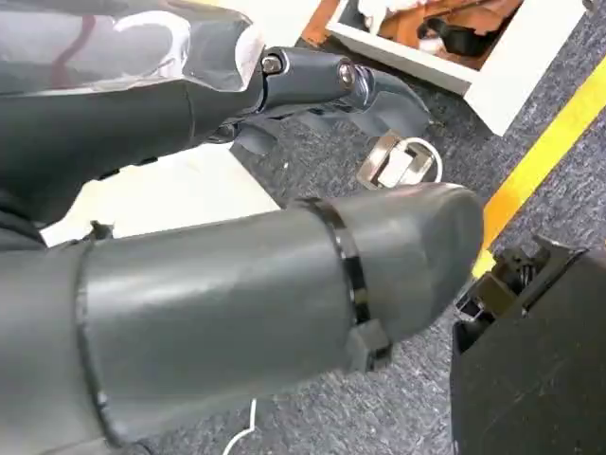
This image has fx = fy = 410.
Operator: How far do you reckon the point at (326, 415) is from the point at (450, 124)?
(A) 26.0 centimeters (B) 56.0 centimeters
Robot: B
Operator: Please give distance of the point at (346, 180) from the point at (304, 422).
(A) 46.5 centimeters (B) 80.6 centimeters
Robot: A
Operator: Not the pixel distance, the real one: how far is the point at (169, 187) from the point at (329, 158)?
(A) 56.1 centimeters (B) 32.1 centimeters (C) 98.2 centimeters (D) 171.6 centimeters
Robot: B
